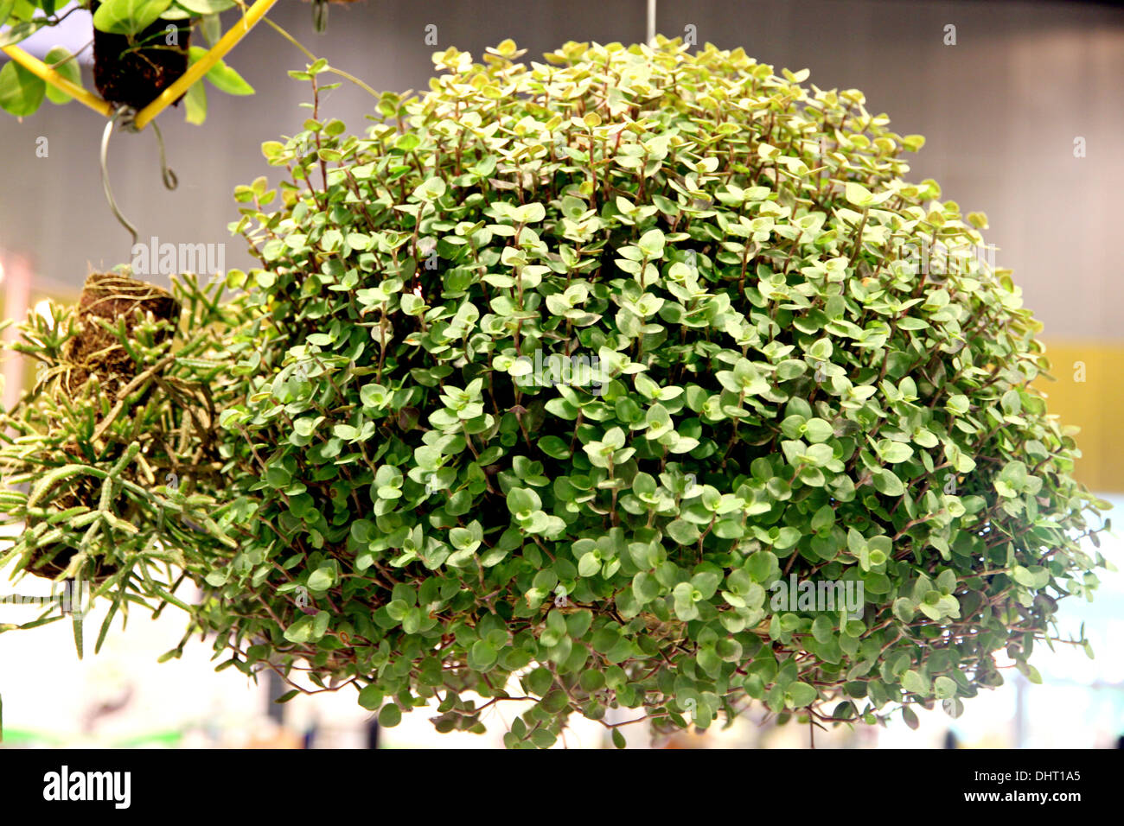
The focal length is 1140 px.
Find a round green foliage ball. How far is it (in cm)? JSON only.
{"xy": [637, 403], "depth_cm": 45.9}
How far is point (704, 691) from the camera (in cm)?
47.5
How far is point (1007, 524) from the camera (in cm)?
50.4
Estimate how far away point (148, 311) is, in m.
0.599
